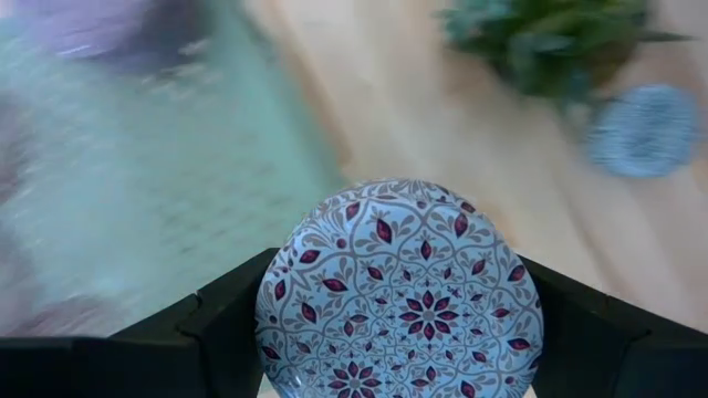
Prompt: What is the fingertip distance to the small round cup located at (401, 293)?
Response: About 3.6 cm straight-line.

